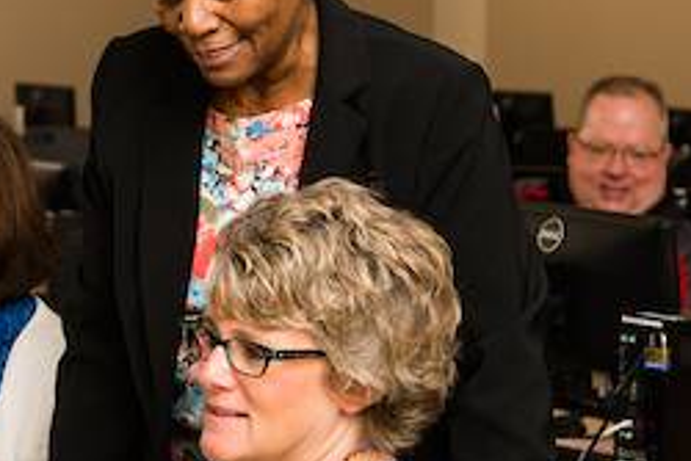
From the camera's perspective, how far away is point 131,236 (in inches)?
96.9

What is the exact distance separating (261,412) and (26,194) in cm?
108

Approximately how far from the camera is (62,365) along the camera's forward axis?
8.51ft

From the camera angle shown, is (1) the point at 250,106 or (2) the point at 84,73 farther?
(2) the point at 84,73

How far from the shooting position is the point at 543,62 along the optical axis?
10669 mm

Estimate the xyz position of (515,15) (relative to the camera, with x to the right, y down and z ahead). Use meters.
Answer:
(0.83, -1.05, 10.89)

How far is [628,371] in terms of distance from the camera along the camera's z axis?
11.6 ft

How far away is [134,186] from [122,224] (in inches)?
1.8

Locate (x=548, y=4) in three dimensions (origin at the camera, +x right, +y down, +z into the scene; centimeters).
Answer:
(97, -108, 1063)

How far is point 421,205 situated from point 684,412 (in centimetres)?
128

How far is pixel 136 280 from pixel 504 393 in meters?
0.44

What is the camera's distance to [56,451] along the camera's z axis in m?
2.55

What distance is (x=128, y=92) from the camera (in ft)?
8.22

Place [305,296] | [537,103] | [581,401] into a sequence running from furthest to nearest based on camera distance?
[537,103], [581,401], [305,296]

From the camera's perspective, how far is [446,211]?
237 centimetres

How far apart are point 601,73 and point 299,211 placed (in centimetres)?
836

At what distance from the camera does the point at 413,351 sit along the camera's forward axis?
205 centimetres

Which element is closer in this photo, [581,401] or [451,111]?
[451,111]

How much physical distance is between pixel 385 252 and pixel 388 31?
0.44 meters

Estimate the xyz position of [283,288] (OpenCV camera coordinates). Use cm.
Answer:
(-6, 5, 203)

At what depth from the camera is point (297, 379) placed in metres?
2.05

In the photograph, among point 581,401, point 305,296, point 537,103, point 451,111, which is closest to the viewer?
point 305,296

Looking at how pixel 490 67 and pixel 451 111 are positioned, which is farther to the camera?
pixel 490 67
